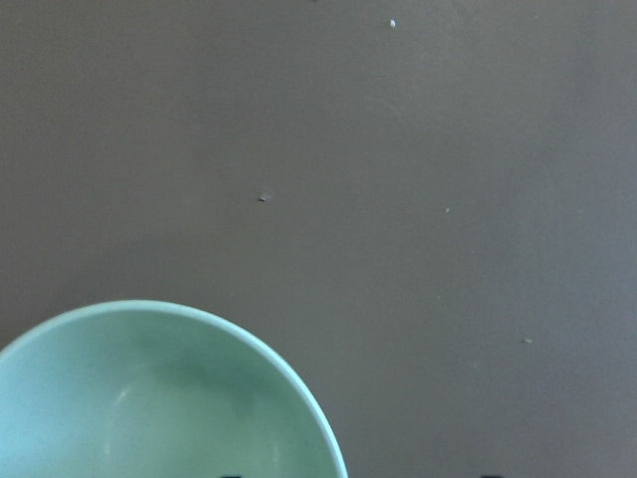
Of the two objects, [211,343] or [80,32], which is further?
[80,32]

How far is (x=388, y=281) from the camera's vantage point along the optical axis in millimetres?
198

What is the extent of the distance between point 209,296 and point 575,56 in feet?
0.629

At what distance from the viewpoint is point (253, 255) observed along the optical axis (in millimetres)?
201

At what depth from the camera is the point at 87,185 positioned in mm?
206

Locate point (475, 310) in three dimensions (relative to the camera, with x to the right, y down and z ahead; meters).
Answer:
(0.066, 0.031, 0.195)

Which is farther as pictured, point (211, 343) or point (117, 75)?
point (117, 75)

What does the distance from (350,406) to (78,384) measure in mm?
109

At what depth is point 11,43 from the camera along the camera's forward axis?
21.2 cm

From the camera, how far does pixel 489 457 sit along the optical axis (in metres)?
0.191

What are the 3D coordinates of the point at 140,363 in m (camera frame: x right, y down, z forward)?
(-0.073, 0.052, 0.188)

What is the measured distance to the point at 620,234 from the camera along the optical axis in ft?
0.640

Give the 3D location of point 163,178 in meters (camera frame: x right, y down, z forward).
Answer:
(-0.069, -0.026, 0.205)

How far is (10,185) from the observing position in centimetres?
20.8

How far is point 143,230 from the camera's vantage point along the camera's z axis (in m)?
0.204

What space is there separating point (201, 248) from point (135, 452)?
0.291 feet

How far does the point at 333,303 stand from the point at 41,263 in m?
0.131

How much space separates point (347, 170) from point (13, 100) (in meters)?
0.157

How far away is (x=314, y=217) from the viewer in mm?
201

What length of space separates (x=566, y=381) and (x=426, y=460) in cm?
6.7
